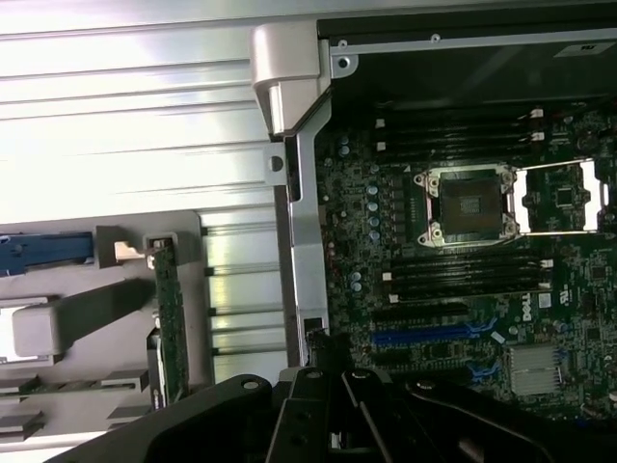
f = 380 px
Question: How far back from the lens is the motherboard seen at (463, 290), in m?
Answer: About 0.354 metres.

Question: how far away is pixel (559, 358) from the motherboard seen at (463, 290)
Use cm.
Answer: About 11.6 centimetres.

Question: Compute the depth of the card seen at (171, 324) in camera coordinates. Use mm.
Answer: About 309 millimetres.

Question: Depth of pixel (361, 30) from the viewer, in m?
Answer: About 0.199 metres.

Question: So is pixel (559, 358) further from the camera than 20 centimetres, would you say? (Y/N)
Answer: Y.

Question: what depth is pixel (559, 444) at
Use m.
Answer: About 0.075 metres.

